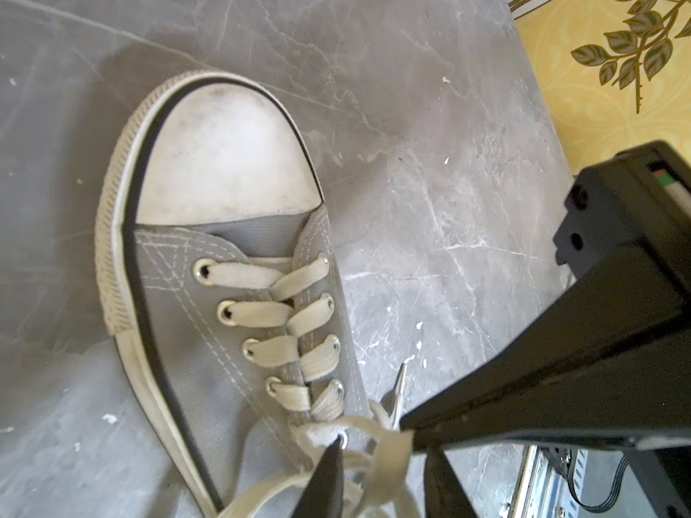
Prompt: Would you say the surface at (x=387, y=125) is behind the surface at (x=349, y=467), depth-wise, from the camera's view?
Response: yes

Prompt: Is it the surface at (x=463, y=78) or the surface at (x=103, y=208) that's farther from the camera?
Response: the surface at (x=463, y=78)

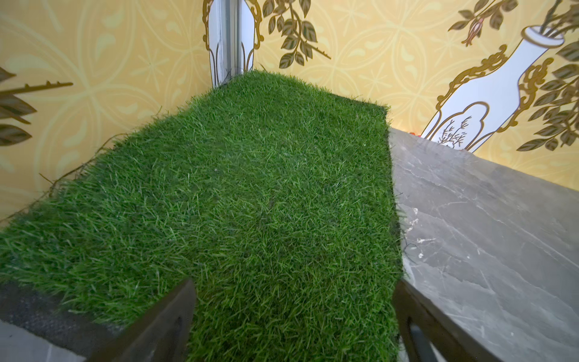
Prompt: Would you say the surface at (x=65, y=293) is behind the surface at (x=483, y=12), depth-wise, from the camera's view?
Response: no

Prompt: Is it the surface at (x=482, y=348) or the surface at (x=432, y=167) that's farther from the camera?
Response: the surface at (x=432, y=167)

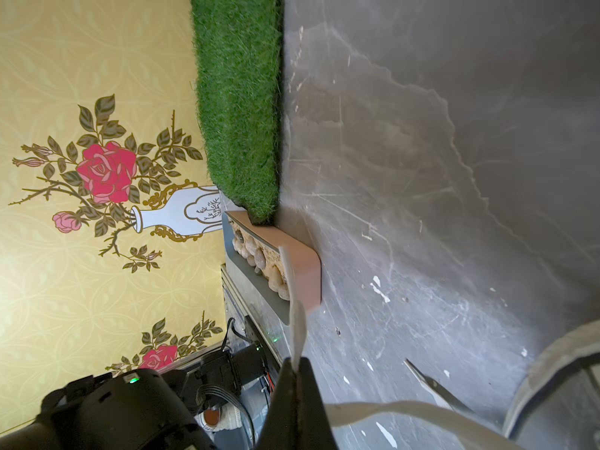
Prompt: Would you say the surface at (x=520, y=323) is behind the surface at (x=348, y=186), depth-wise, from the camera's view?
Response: no

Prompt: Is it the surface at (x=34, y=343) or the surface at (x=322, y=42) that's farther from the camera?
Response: the surface at (x=34, y=343)

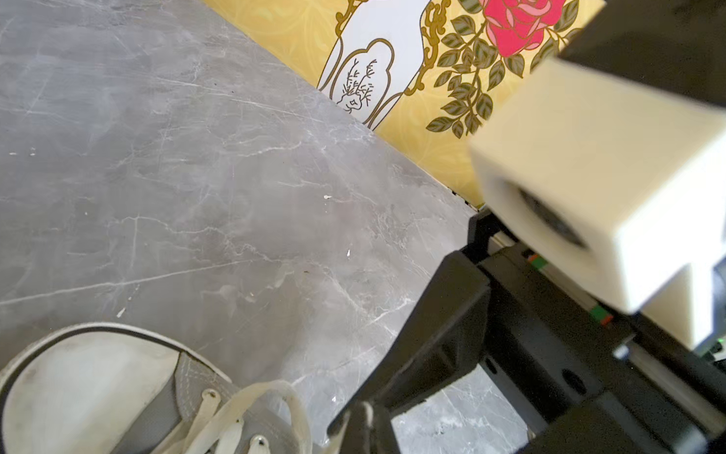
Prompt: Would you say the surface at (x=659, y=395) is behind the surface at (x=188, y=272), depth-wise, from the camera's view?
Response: no

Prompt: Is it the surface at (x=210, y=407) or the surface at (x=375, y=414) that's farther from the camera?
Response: the surface at (x=210, y=407)

